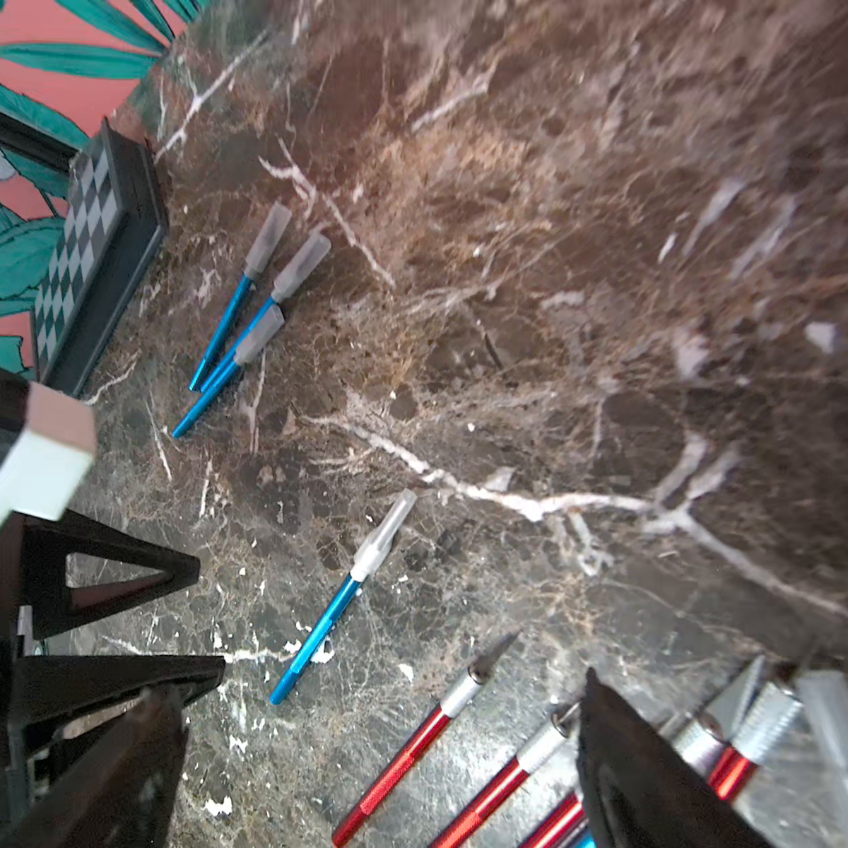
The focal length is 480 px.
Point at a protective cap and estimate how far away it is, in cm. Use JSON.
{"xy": [313, 251], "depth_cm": 27.1}
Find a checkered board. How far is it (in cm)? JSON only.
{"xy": [110, 239], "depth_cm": 41.3}
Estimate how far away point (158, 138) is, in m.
0.451
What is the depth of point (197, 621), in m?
0.331
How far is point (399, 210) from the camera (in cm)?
23.9
